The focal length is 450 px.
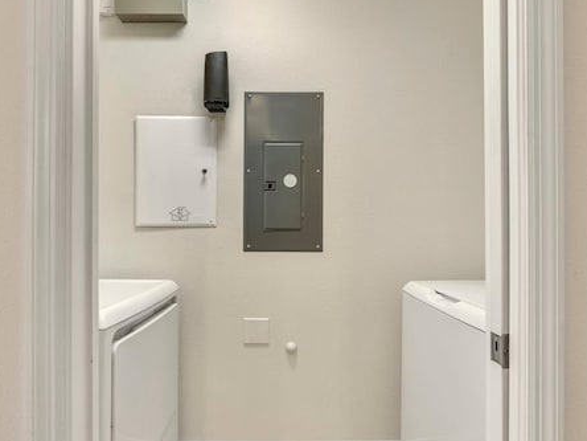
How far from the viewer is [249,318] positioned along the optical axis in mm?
1954

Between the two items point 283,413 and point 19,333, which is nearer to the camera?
point 19,333

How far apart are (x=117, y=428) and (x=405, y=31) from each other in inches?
73.3

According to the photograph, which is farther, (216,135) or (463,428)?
(216,135)

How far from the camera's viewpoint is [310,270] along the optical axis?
1969mm

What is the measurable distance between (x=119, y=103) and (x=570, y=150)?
5.76 ft

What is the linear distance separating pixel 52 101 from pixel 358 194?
1430mm

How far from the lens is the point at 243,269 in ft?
6.43

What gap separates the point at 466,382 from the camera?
1202 mm

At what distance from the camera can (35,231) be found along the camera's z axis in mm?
716

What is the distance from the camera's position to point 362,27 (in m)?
1.97

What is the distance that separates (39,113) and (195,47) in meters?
1.37

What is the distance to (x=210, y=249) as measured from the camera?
77.1 inches

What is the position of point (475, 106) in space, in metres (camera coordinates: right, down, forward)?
(0.81, -0.51, 1.99)

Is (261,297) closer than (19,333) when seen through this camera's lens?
No

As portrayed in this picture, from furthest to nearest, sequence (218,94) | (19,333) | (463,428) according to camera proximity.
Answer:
(218,94) → (463,428) → (19,333)

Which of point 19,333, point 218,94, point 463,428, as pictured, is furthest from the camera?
point 218,94

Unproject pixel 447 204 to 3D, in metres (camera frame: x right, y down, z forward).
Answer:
(0.69, -0.07, 1.99)

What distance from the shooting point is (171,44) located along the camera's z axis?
77.0 inches

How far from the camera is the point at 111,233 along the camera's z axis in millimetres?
1947

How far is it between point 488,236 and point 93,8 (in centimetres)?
84

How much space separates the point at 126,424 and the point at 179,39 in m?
1.55

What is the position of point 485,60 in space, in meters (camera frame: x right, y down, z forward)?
(0.38, -0.32, 0.89)
